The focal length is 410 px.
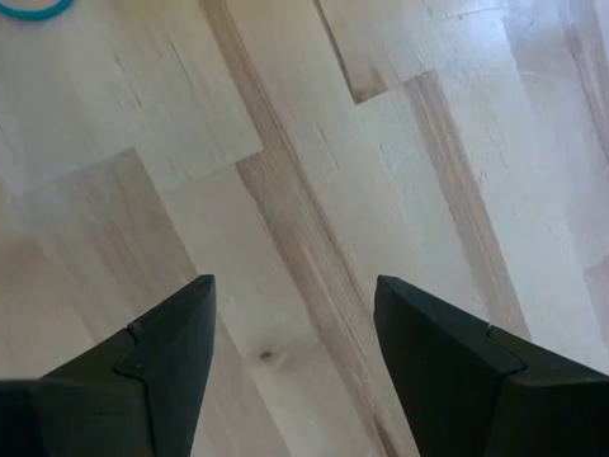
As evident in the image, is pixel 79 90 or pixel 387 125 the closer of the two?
pixel 79 90

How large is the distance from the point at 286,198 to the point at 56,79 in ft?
0.298

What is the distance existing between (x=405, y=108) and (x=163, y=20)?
10.4cm

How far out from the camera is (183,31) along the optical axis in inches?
5.70

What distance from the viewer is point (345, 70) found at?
6.70 inches

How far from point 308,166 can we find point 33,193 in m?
0.100

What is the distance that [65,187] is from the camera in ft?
0.435

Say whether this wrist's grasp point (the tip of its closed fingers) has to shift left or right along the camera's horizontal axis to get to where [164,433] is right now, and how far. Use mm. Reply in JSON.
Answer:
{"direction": "left", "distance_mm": 22}

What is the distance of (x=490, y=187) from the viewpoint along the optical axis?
202 mm

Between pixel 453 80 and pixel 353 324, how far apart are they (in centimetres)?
11.7

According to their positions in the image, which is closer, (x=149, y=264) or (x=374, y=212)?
(x=149, y=264)

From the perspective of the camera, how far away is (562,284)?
0.223 m

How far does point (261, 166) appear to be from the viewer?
0.521 feet

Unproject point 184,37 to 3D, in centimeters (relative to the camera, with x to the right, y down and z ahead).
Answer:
(-4.3, -6.9, 14.5)

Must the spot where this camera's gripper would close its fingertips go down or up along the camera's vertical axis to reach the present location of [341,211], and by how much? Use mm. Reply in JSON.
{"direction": "up", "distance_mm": 25}

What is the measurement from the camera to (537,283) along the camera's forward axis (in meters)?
0.216

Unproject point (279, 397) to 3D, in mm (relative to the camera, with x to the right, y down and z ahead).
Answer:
(-10, 69, 167)

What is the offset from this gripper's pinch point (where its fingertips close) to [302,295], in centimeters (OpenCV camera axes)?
(-0.1, 0.9, 5.9)

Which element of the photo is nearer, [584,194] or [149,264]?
[149,264]

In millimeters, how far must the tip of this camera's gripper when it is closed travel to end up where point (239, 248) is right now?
55

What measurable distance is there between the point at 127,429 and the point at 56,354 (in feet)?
0.347

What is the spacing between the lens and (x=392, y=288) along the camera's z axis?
104 mm

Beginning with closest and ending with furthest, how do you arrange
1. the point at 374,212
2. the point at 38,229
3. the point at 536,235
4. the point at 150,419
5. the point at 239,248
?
the point at 150,419, the point at 38,229, the point at 239,248, the point at 374,212, the point at 536,235

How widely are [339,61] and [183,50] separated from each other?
0.205ft

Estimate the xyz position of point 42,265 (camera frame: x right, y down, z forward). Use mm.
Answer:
(-88, 13, 131)

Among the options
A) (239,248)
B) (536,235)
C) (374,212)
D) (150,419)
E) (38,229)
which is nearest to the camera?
(150,419)

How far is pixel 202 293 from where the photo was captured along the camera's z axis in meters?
0.090
